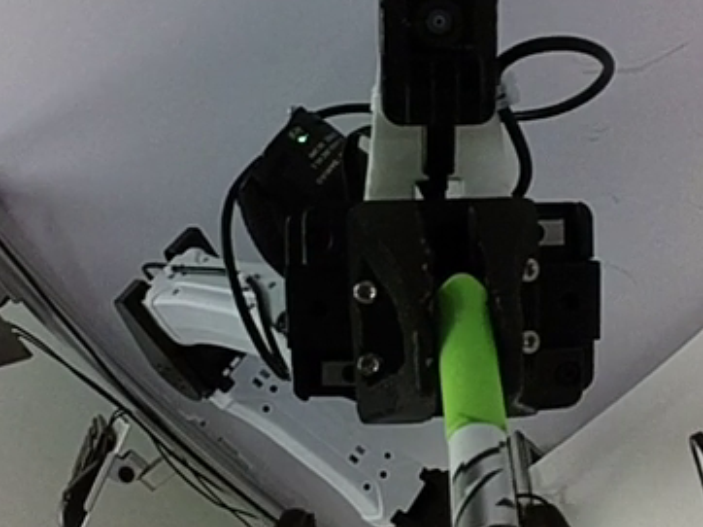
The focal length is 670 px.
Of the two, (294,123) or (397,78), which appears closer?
(397,78)

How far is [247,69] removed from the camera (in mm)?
674

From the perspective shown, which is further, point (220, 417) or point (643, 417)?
point (220, 417)

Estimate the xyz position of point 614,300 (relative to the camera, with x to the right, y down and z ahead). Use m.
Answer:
(0.287, 0.044, 0.696)

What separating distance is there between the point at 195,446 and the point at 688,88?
72.1cm

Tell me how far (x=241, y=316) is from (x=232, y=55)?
36.8 centimetres

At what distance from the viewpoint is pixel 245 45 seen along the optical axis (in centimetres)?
66.6

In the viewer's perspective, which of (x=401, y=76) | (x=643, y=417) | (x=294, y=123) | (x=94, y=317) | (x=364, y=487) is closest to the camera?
(x=401, y=76)

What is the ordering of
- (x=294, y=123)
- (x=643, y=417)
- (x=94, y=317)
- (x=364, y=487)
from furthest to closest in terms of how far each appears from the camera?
1. (x=94, y=317)
2. (x=643, y=417)
3. (x=364, y=487)
4. (x=294, y=123)

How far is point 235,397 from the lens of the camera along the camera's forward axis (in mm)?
553

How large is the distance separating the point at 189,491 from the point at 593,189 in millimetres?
671

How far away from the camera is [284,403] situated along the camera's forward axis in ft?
1.852

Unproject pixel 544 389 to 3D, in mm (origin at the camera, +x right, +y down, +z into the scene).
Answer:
(58, 39, 196)

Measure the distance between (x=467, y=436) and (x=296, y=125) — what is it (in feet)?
0.674

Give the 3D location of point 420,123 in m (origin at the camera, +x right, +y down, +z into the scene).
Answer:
(0.021, -0.043, 0.201)

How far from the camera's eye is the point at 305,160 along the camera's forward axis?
28.2cm

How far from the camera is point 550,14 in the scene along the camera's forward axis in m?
0.610

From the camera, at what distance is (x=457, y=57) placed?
0.190 meters

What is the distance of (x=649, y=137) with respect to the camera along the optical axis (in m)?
0.633

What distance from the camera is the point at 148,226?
2.462 feet

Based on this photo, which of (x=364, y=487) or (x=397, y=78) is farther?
(x=364, y=487)

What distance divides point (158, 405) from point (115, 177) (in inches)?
11.55

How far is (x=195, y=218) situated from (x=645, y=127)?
0.498m
